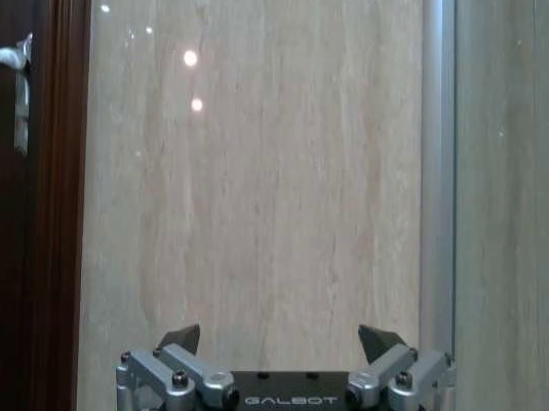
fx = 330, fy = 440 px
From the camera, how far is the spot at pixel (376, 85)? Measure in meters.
0.526 m.
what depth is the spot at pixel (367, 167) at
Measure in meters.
0.514 m.
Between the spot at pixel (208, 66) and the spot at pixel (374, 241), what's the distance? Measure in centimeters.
31.3 cm.
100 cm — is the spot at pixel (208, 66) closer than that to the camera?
Yes.
